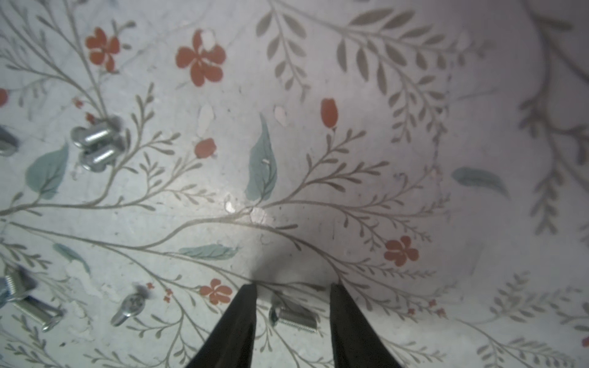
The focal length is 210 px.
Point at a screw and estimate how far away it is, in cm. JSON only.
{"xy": [301, 320], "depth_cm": 10.3}
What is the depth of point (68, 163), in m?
0.089
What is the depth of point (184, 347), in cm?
11.7
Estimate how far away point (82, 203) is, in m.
0.095
